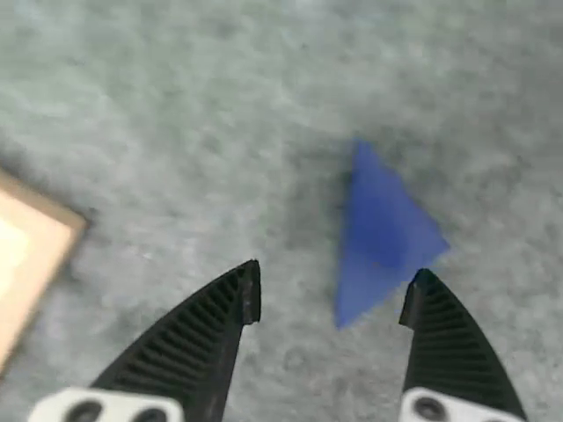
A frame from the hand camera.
[request] Is pixel column 145, row 69 less than 21 cm away from where the picture was taken? True or false?
[reply] True.
[request] Based on this photo, what's the distance between pixel column 80, row 68 and pixel column 318, row 175?
[reply] 7.6 cm.
[request] Does the gap between the lens and pixel column 476, row 176 exceed 5.5 cm? True or false?
[reply] True.
[request] How much distance separates the camera from pixel column 106, row 98?
[reply] 11.6 cm.
[request] what depth is pixel column 305, row 113 at
[reply] 11.9 cm.
[request] Compute the norm of the vector from pixel column 74, row 46 to pixel column 145, row 69.
[reply] 2.0 cm.
[request] What is the distance between the camera and pixel column 318, row 175?
[reply] 12.7 cm.
